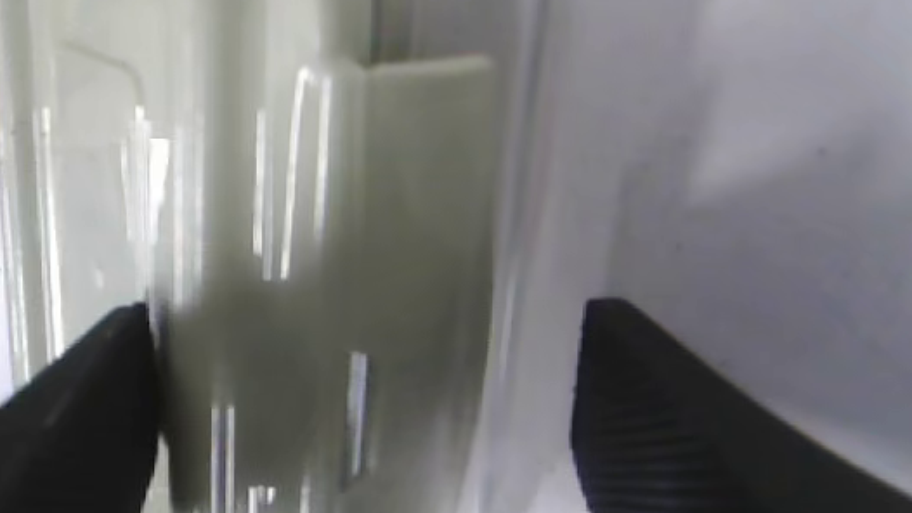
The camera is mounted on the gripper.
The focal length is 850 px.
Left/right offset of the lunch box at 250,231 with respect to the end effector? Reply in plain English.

Estimate: 0.013 m to the left.

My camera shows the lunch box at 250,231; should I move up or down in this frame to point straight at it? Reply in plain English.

Shift up.

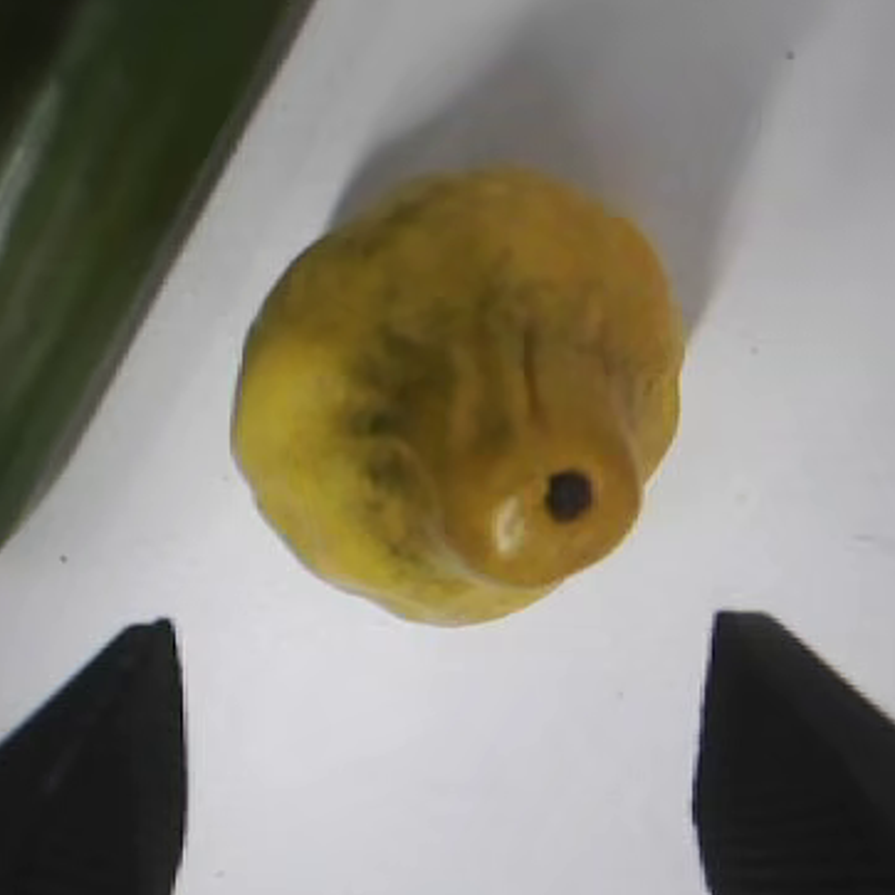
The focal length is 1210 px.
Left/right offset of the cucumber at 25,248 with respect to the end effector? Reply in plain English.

Estimate: 0.065 m to the left.

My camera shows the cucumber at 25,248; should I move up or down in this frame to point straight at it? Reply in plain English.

Shift up.

